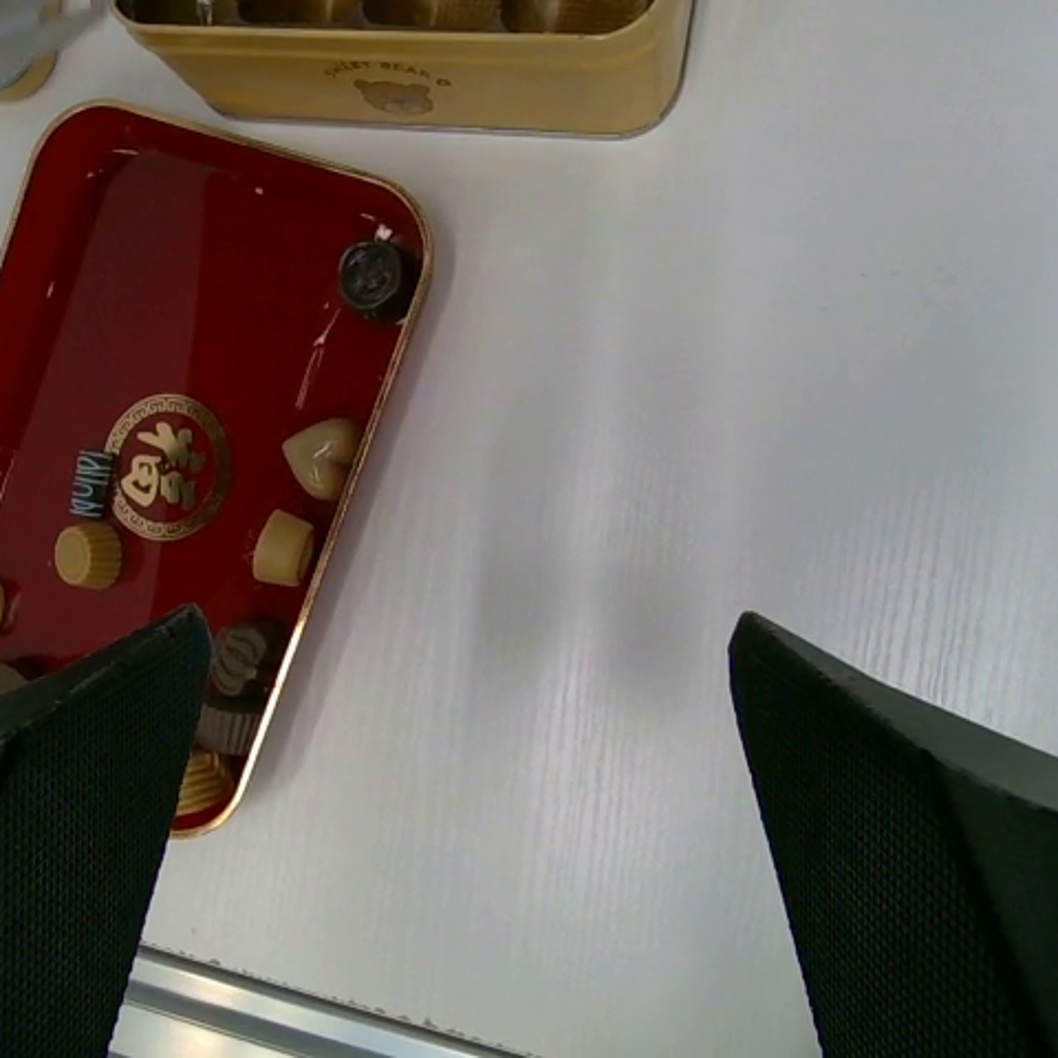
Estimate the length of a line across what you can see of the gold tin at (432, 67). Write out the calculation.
Physical span ≈ 16.9 cm
Edge pixels: (170, 67), (682, 67)
Span in pixels = 682 − 170 = 512 px
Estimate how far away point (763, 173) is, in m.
0.274
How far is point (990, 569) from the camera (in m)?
0.256
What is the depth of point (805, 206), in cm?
27.1
